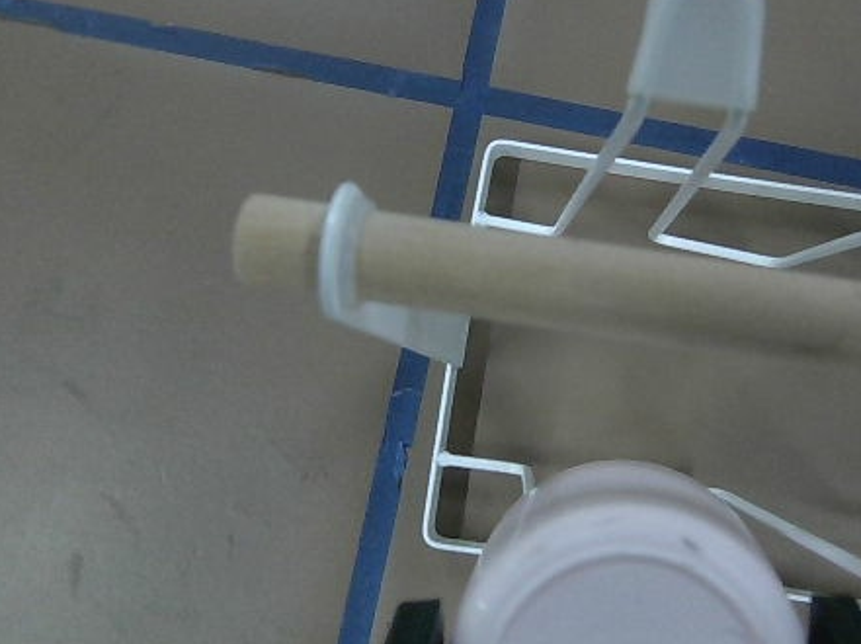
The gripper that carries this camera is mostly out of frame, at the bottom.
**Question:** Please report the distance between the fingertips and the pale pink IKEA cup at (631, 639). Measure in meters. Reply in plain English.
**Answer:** Measured at the fingertips, my distance to the pale pink IKEA cup at (631, 639) is 0.023m.

